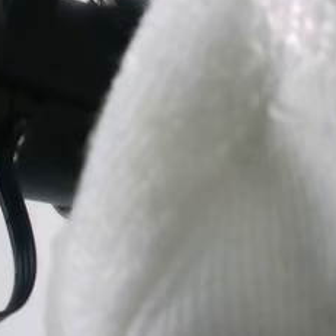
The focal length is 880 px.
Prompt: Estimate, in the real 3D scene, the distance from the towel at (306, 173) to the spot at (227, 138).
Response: 0.010 m

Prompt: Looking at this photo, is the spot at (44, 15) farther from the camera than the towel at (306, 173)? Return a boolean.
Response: true

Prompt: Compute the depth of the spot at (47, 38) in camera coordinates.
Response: 0.222 m

